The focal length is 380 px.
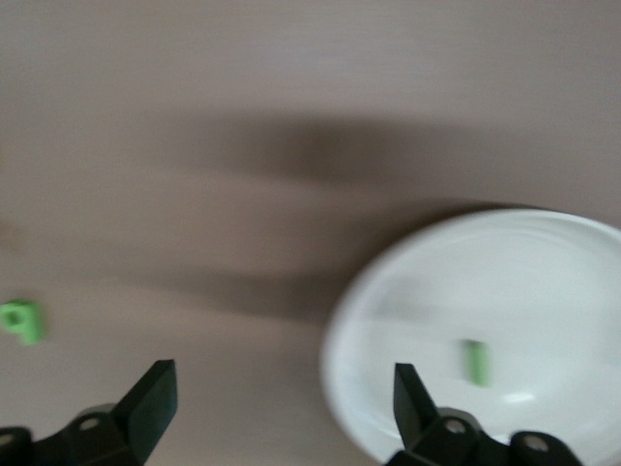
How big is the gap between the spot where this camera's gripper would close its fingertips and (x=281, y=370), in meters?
0.10

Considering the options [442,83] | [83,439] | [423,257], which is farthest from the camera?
[423,257]

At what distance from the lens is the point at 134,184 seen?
8.89 inches

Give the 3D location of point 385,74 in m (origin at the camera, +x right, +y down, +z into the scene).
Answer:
(0.037, -0.082, 0.192)

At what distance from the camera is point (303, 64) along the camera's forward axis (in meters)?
0.19

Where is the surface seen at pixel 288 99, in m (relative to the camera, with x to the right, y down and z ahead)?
(-0.013, -0.072, 0.200)

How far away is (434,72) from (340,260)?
11.5cm

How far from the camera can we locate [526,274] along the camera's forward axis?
0.22 meters

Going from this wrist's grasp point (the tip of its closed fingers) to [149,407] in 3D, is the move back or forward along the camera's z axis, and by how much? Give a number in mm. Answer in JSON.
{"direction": "back", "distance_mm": 38}

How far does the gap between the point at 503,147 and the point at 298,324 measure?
161 mm

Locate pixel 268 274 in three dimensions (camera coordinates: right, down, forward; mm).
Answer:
(-28, 25, 238)

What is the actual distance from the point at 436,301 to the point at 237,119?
15.7 centimetres

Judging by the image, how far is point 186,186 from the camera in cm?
22.3

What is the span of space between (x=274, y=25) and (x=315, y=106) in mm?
44

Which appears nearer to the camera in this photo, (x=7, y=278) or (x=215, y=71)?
(x=215, y=71)

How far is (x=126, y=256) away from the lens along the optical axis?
0.24 metres

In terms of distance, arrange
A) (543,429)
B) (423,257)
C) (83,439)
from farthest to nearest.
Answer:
(543,429)
(423,257)
(83,439)

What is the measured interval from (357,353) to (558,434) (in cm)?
14.5

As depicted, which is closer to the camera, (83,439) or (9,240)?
(83,439)

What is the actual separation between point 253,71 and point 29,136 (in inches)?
5.62

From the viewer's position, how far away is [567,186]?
202mm

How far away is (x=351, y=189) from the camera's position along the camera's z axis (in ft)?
0.70

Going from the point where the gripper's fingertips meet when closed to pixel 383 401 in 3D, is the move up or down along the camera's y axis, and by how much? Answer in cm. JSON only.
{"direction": "down", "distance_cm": 5.3}

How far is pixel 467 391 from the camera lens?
24.7 cm

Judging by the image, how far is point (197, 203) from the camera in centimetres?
22.6

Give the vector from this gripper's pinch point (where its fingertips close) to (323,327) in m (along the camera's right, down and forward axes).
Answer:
(0.018, 0.001, 0.083)

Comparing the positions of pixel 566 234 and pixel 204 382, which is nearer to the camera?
pixel 566 234
